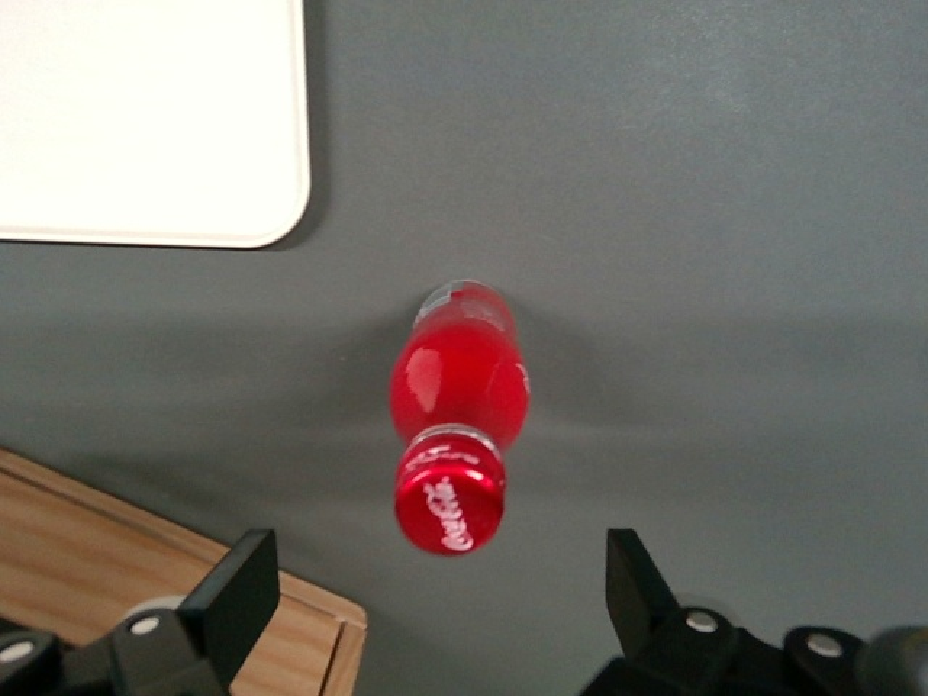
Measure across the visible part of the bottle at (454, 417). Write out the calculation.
Real span ~ 4.5 cm
Endpoints: (393, 417), (524, 417)
Apparent span = 524 - 393 = 131 px
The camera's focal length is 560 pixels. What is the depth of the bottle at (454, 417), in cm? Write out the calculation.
Depth = focal length * real span / apparent span = 560 * 4.5 / 131 = 19.2 cm
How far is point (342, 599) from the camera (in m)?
0.354
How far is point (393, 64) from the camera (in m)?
0.270
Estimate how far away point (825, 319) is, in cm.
30.8
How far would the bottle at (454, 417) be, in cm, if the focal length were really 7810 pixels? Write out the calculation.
Depth = focal length * real span / apparent span = 7810 * 4.5 / 131 = 268.3 cm
